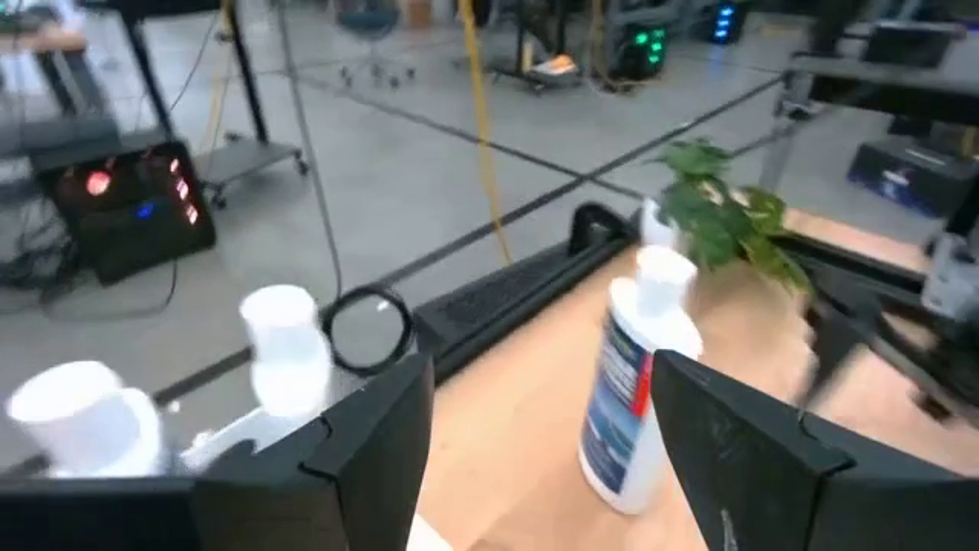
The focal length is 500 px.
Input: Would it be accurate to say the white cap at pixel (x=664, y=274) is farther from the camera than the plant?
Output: no
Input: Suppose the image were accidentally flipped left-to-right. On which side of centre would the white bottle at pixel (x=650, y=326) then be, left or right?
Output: left
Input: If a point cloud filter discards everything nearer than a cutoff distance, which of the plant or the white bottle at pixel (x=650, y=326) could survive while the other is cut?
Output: the plant
